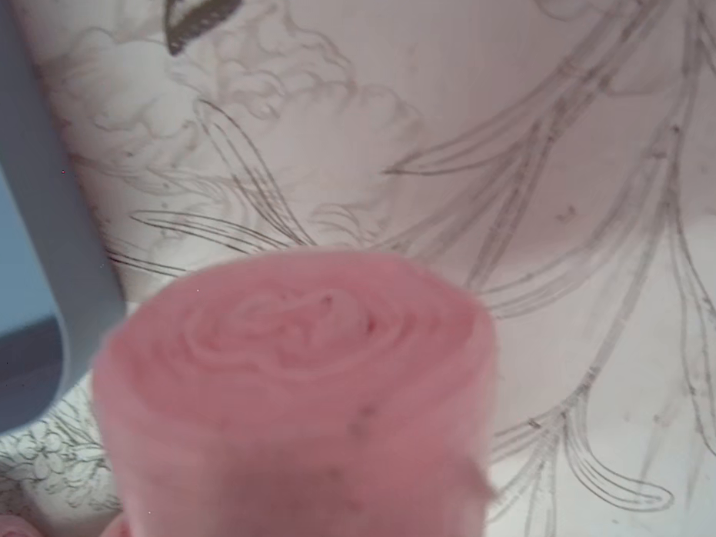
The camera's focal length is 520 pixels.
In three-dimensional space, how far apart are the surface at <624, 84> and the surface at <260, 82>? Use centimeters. Roughly 10.5 cm.
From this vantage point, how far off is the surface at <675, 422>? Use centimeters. Roughly 16.5 cm.
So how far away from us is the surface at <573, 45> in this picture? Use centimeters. Roughly 15.5 cm.
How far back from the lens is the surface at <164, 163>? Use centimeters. Roughly 17.0 cm.
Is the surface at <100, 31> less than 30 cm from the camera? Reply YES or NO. YES.
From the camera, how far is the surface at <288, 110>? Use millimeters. Roughly 164 mm.
